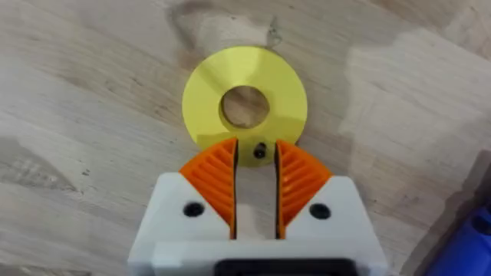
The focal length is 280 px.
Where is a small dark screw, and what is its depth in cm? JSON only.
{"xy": [259, 150], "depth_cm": 20.9}
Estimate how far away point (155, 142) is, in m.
0.229
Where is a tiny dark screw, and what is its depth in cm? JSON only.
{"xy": [193, 211], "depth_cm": 14.1}
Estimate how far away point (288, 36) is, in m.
0.197
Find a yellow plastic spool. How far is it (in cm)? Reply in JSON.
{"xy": [244, 65], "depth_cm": 18.9}
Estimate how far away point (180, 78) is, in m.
0.210
